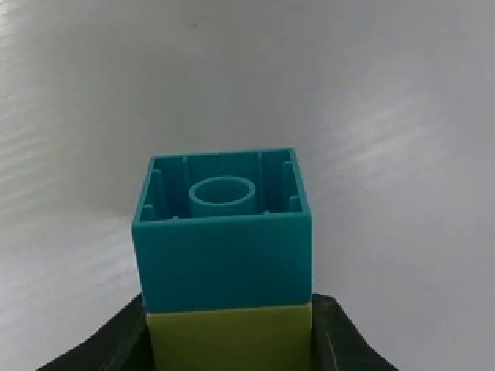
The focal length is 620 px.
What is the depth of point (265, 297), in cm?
11.4
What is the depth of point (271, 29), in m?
0.154
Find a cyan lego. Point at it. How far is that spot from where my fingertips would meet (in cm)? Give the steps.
Where the fingertips would meet: at (222, 310), depth ≈ 14.9 cm
Cyan lego: at (221, 228), depth ≈ 10.6 cm
Forward = object depth - fingertip depth = 10.6 - 14.9 = -4.3 cm
Right of the fingertips ≈ 0.2 cm
Down from the fingertips ≈ -1.9 cm
Straight-line distance = sqrt(forward^2 + right^2 + down^2) = sqrt((-4.3)^2 + 0.2^2 + (-1.9)^2) = 4.7 cm
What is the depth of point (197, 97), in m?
0.158
